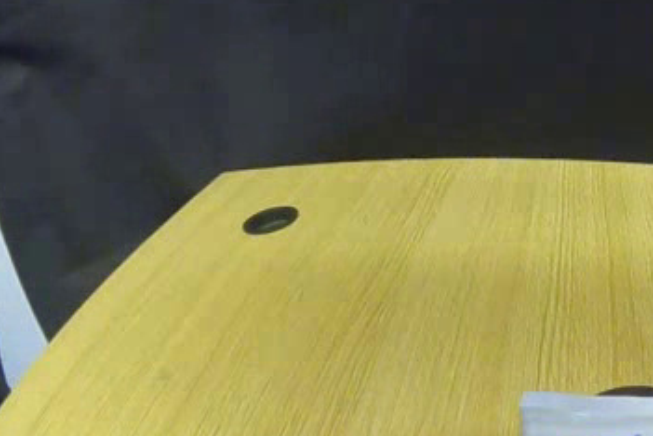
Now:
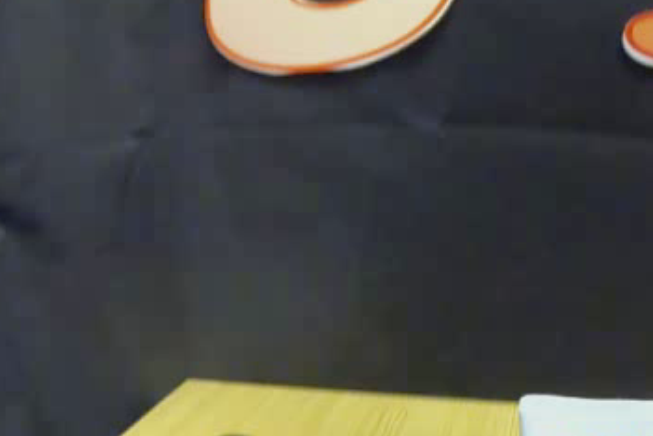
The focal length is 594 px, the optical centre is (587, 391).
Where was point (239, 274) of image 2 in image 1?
[279, 60]
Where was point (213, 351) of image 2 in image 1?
[249, 139]
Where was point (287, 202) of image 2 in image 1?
out of view
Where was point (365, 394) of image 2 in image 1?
[410, 167]
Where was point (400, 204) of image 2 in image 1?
out of view
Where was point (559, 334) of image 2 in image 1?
[610, 98]
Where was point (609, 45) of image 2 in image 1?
out of view
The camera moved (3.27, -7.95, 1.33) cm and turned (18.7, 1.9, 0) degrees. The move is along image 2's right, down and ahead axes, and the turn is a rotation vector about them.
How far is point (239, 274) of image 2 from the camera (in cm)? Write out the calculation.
Same point in image 1: (279, 60)
Lens distortion: too large to triangulate
Depth by eye ~ 53.8 cm
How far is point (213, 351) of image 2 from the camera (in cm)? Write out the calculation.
Same point in image 1: (249, 139)
Lens distortion: too large to triangulate
Depth by eye ~ 58.0 cm
